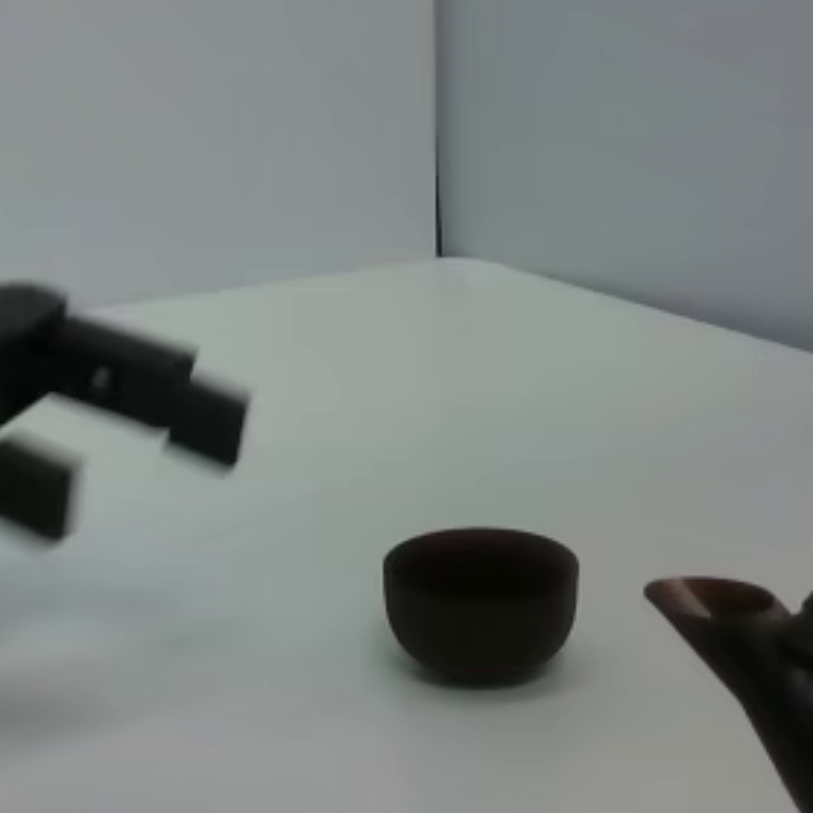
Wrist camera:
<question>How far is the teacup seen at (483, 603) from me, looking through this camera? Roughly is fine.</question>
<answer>44 cm</answer>
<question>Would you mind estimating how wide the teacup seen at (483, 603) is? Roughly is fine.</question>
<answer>5 cm</answer>
